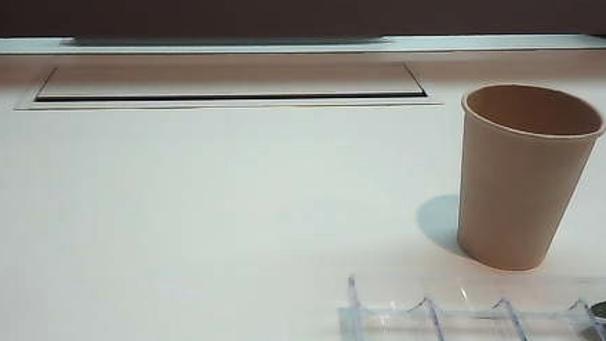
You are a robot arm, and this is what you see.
1. Pushing the cup rightward: does that bring it nearer the image centre?
no
2. If one arm comes in from the left edge of the photo and another from the right, which arm is farther from the cup, right or left?
left
